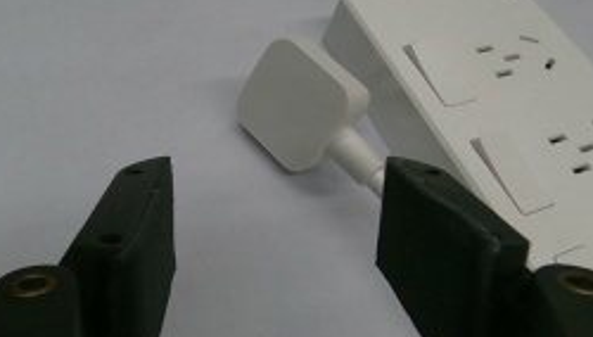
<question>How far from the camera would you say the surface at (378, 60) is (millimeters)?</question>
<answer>196 mm</answer>
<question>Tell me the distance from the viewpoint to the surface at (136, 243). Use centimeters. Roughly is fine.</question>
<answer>8 cm</answer>
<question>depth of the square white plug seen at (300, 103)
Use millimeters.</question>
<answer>170 mm</answer>
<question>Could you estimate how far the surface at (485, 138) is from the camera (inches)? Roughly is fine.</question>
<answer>7 in</answer>
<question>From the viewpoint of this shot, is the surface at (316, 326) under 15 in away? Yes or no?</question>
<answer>yes</answer>
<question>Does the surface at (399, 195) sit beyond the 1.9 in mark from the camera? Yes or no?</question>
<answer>yes</answer>
